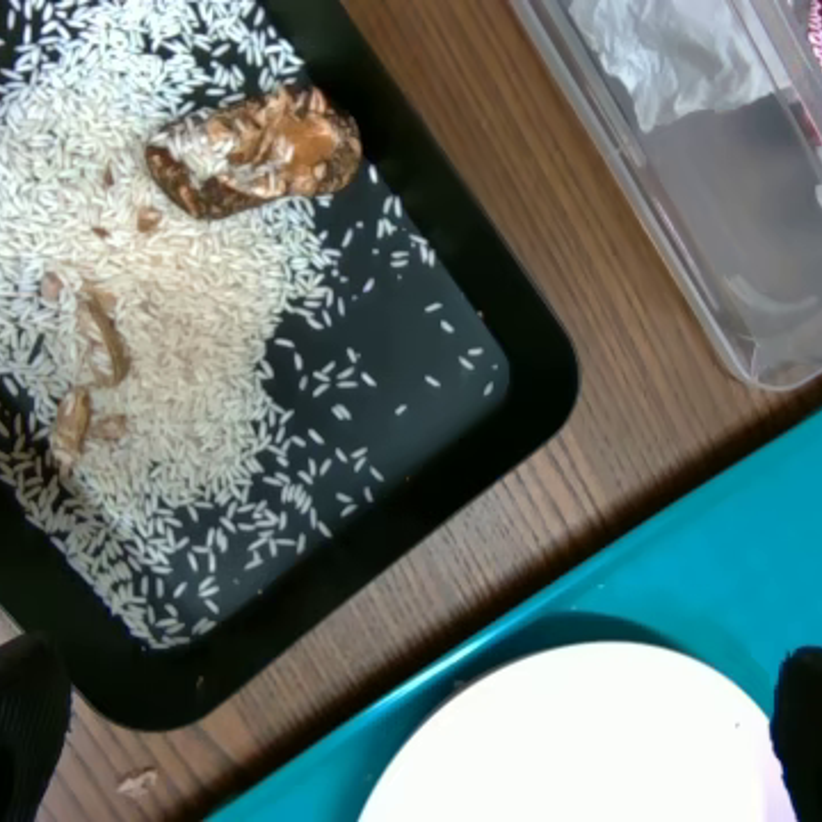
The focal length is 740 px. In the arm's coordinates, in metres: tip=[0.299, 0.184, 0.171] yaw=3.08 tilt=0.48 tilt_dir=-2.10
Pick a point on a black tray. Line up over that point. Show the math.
Black tray: pixel (156, 688)
Going straight down, the gripper lands at: (311, 491)
Gap right in the picture ~ -0.052 m
Gap up in the picture ~ -0.061 m
Picture right, in the arm's axes = (cos(yaw), sin(yaw)) = (cos(3.08), sin(3.08)) = (-0.998, 0.062)
Picture up, in the arm's axes = (-sin(yaw), cos(yaw)) = (-0.062, -0.998)
Move = gap right * picture right + gap up * picture up = -0.052 * (-0.998, 0.062) + (-0.061) * (-0.062, -0.998) = (0.056, 0.058) m
Target = tip + move = (0.299, 0.184) + (0.056, 0.058) = (0.355, 0.242) m
Distance to move = sqrt(0.056**2 + 0.058**2) = 0.081 m
Lined up to begin with (within 0.02 m)? 0.081 >= 0.02, so no
